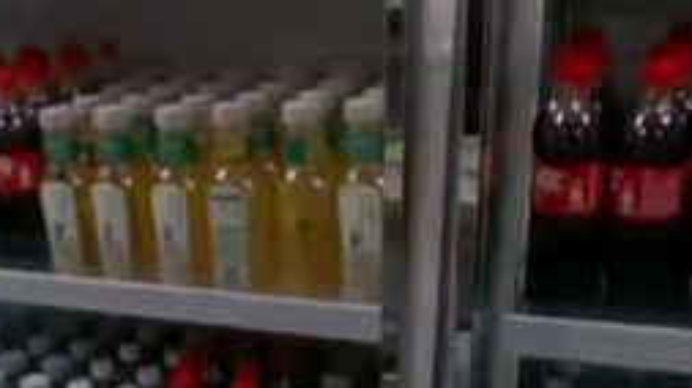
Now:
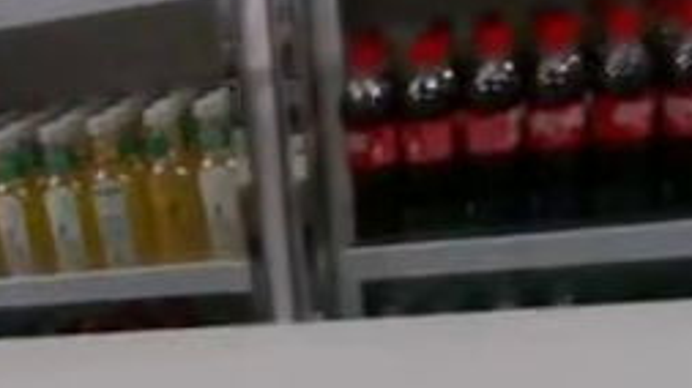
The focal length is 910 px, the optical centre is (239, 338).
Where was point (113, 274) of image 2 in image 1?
[220, 296]
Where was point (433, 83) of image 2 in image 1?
[666, 113]
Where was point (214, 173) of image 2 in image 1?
[358, 192]
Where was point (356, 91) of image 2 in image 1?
[556, 111]
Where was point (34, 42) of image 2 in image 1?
out of view
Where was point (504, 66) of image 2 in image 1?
out of view
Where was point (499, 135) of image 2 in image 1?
out of view
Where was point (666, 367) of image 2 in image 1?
out of view
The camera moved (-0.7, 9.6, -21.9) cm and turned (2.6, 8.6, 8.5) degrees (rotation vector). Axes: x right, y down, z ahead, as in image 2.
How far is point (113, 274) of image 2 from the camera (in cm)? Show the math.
In image 1: (220, 296)
Lens distortion: small
With the camera's turn undone = (220, 296) rotated by (-2.6, -8.6, -8.5) degrees = (79, 350)
Shift in y = 350 - 274 = 76 px
Pixels from centre = 350 - 338 = 12 px
Depth = (focal length * move down - pixels from centre * move ahead) / shift = (910 * 9.6 - 12 * (-21.9)) / 76 = (8736 - (-262.8)) / 76 = 8998.8 / 76 = 118.4 cm
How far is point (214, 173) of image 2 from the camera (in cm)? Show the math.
In image 1: (358, 192)
Lens distortion: small
With the camera's turn undone = (358, 192) rotated by (-2.6, -8.6, -8.5) degrees = (201, 229)
Shift in y = 229 - 173 = 56 px
Pixels from centre = 229 - 338 = -109 px
Depth = (focal length * move down - pixels from centre * move ahead) / shift = (910 * 9.6 - (-109) * (-21.9)) / 56 = (8736 - 2387.1) / 56 = 6348.9 / 56 = 113.4 cm
